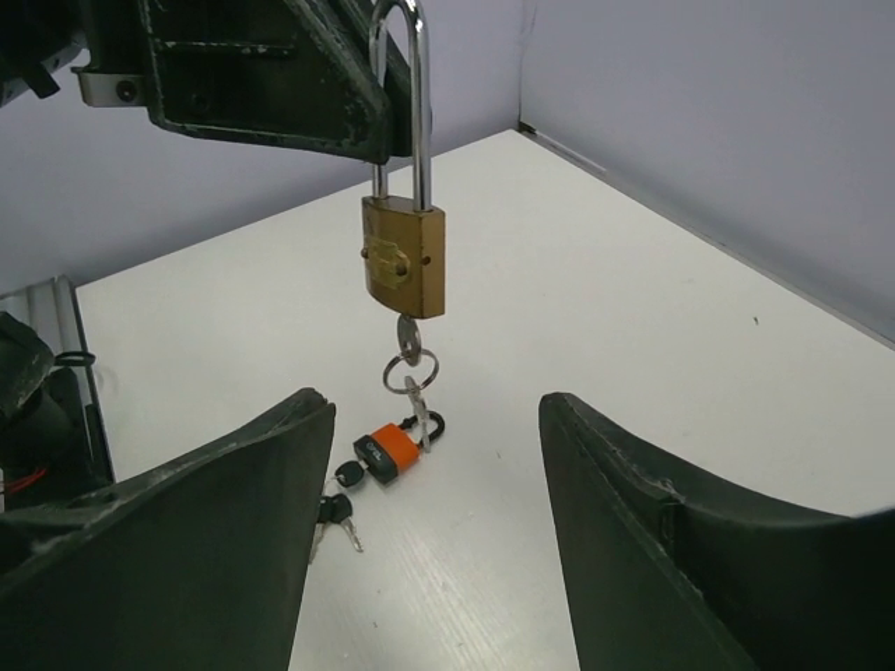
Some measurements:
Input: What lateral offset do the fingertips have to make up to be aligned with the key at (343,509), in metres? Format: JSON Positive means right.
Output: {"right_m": -0.082}
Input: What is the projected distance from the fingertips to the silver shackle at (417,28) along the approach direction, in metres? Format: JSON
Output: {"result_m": 0.051}
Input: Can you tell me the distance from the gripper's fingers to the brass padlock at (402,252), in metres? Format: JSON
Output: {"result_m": 0.041}
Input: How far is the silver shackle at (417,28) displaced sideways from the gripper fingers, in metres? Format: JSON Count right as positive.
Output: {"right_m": -0.004}
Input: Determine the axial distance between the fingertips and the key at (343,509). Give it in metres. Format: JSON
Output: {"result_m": 0.099}
